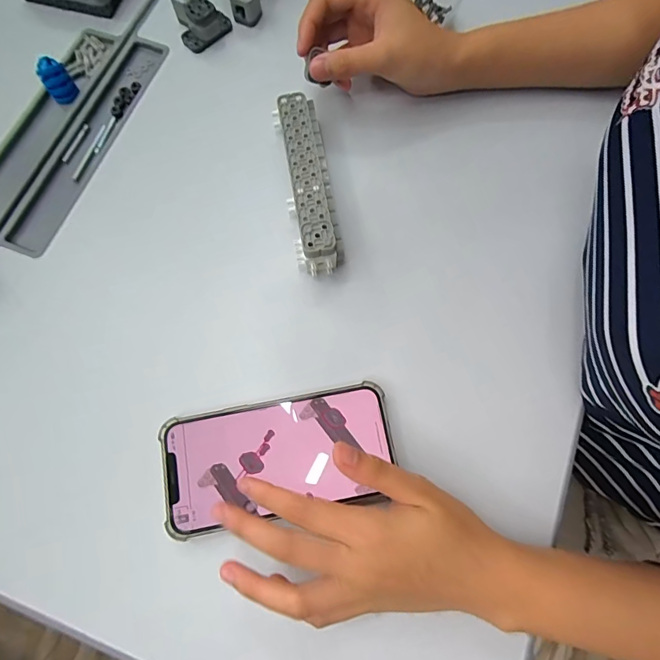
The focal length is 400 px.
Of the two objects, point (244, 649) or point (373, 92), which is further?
point (373, 92)

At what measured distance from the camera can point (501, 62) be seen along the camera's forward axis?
0.344 meters

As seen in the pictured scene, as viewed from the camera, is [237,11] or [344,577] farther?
[237,11]

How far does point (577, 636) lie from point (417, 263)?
0.863 ft

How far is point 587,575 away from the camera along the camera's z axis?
0.241m

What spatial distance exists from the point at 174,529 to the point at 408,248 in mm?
273

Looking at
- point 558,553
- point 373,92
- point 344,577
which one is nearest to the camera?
point 344,577

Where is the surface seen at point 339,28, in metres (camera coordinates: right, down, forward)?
(0.008, -0.258, 0.340)

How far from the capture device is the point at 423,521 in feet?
0.760

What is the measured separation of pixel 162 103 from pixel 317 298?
243mm

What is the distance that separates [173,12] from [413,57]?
24.1 cm

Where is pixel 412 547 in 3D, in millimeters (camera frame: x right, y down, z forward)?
(46, 123, 224)

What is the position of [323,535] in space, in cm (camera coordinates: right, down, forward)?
(-0.4, 11.8, 22.9)

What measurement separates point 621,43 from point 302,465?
0.437 m

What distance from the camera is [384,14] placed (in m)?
0.309

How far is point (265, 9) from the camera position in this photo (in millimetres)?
399

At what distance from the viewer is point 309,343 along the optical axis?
0.324 m

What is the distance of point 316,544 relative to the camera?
22.6cm

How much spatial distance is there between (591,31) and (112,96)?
1.419 feet

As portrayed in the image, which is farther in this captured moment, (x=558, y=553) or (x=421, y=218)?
(x=421, y=218)

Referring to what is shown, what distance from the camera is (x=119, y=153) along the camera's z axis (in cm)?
36.3

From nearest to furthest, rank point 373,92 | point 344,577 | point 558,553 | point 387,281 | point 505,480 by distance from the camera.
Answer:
point 344,577
point 558,553
point 505,480
point 387,281
point 373,92

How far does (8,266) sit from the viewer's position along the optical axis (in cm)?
32.8
